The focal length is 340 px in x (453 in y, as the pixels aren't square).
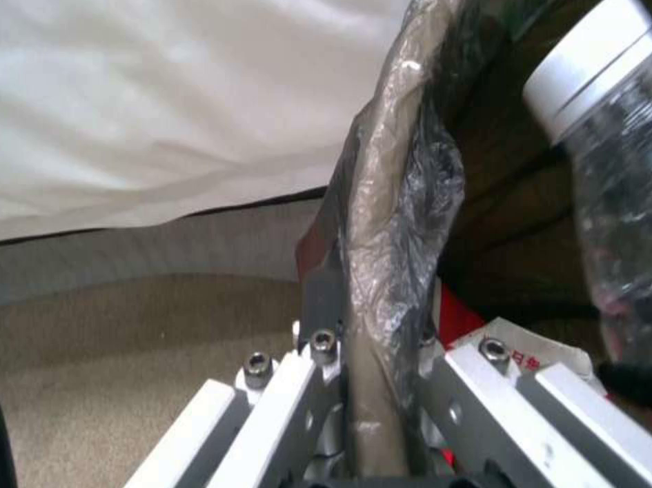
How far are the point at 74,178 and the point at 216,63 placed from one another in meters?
0.150

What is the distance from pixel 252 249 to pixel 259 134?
0.910 feet

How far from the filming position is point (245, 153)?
282 millimetres

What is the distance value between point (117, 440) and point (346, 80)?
0.479m

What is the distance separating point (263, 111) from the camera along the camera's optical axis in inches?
10.12

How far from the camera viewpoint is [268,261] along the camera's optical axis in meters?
0.551

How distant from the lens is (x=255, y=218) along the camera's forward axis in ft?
1.579

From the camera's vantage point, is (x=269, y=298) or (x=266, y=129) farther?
(x=269, y=298)

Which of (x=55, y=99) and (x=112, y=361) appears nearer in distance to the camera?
(x=55, y=99)

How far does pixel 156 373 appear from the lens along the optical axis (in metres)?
0.511

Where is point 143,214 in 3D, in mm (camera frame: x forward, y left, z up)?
(336, 184, 23)

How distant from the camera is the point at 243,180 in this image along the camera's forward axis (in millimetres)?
316

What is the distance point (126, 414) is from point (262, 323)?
0.217 m

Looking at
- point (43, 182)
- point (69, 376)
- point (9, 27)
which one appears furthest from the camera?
point (69, 376)

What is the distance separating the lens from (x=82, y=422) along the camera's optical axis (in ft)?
1.555

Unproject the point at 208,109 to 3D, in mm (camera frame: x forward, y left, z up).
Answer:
(250, 87, 75)

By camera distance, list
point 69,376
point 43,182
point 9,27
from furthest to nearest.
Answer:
point 69,376 > point 43,182 > point 9,27

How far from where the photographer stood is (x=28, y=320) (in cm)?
54.6

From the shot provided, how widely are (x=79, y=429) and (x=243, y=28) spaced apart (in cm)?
49.3

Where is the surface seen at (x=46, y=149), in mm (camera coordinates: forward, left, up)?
(256, 216, 55)

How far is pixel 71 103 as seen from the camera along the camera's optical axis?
0.236 m

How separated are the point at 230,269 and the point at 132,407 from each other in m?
0.209

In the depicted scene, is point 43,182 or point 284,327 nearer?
point 43,182
